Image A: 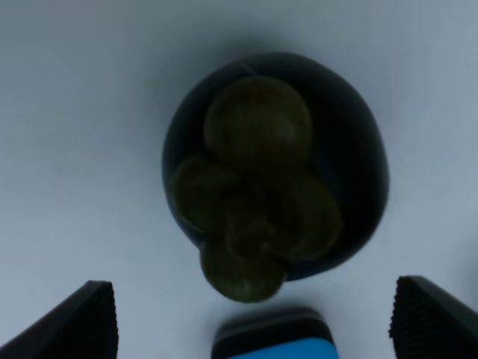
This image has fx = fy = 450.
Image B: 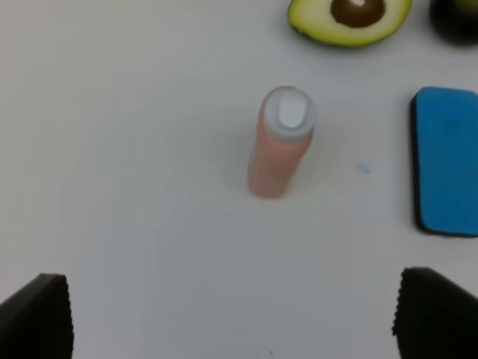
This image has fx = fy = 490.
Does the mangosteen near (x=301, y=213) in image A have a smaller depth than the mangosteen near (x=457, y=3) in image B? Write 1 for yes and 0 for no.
1

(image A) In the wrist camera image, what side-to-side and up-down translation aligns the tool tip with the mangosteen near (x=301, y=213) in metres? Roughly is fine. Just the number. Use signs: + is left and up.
[-0.01, 0.03]

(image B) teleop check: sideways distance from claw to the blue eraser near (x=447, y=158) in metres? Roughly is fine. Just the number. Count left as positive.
-0.17

